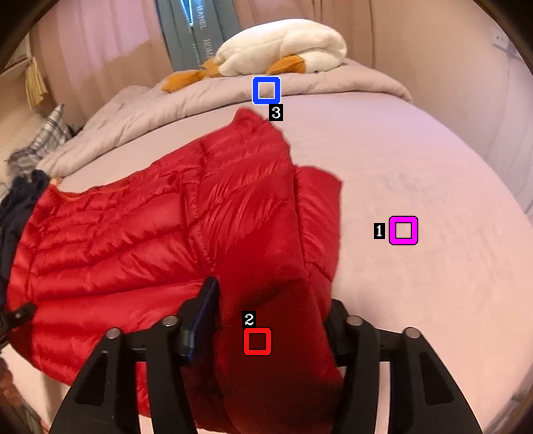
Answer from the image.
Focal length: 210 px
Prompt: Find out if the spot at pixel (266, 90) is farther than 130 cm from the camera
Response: No.

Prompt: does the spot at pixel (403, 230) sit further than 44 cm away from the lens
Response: No.

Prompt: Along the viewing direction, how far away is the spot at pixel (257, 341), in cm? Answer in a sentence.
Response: The camera sees the spot at pixel (257, 341) at a depth of 7.5 cm.

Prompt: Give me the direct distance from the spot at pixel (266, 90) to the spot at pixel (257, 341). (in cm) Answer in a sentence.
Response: The segment joining the spot at pixel (266, 90) and the spot at pixel (257, 341) has a length of 65.2 cm.

